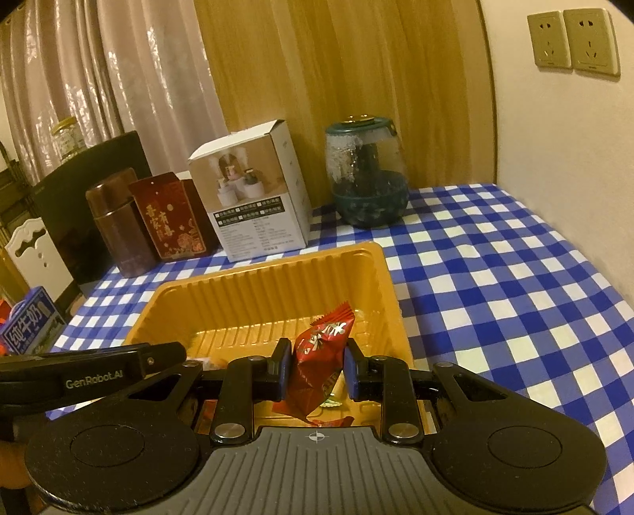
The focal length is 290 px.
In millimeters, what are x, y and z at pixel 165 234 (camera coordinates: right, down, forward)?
(-270, -71, 482)

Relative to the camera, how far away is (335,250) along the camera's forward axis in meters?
0.301

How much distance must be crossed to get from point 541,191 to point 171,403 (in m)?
0.542

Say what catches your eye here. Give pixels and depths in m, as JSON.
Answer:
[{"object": "red snack packet", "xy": [321, 349], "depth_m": 0.129}]

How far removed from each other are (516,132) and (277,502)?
585mm

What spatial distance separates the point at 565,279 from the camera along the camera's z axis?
0.269 m

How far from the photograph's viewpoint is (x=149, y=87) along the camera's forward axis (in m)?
1.084

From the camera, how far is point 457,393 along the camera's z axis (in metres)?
0.069

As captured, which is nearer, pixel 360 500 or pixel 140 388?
pixel 360 500

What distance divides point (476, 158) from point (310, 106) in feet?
1.104

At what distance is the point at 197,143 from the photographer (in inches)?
50.52

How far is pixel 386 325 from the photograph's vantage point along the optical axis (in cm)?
21.2

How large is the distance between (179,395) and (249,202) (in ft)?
1.225

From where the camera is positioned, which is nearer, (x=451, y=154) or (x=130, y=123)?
(x=451, y=154)

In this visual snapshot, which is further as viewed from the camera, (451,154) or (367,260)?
(451,154)

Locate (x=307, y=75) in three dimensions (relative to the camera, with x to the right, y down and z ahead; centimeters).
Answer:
(-1.4, -33.7, 42.1)

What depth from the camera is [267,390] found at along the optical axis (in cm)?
9.2

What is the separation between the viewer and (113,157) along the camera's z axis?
660mm
